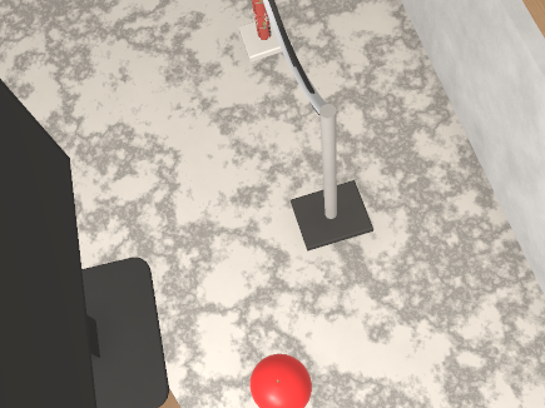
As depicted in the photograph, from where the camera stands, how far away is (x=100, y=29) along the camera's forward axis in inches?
44.46

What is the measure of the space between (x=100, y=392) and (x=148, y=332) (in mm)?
105

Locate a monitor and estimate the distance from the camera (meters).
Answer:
(35,337), 0.670 meters

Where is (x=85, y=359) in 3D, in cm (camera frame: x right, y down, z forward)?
(-23.9, 20.0, 81.1)

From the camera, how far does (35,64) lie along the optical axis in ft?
3.661

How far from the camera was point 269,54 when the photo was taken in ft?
3.504

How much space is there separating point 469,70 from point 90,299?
615mm

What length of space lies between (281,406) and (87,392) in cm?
24.1

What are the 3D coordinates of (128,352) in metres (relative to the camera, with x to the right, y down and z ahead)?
(-0.204, 0.209, 0.901)

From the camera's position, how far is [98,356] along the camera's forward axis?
895mm

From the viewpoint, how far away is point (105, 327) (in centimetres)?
91.7

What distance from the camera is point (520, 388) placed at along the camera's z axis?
0.859 meters

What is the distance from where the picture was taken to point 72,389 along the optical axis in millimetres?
739

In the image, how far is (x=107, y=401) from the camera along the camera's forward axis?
879 millimetres
